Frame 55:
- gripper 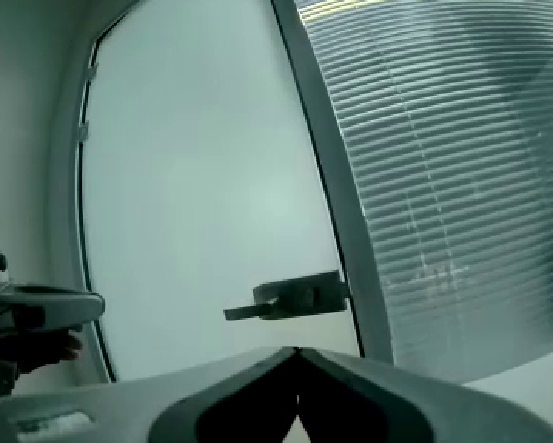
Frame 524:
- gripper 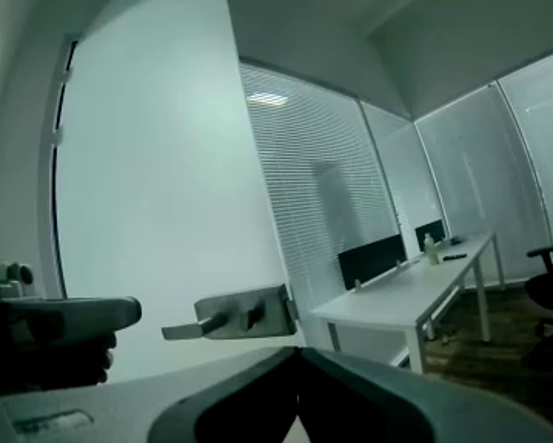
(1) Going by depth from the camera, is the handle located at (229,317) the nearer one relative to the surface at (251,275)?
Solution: yes
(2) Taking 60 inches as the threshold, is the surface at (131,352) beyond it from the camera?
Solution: no
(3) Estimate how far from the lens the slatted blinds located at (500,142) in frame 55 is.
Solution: about 13.1 inches
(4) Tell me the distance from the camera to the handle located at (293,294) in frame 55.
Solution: about 16.0 inches
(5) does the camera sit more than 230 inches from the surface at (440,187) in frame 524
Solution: no
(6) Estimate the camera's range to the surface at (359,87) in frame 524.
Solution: about 77.7 inches
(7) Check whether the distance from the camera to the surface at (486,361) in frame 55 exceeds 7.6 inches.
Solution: yes
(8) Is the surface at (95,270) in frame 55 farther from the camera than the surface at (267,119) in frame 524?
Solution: no
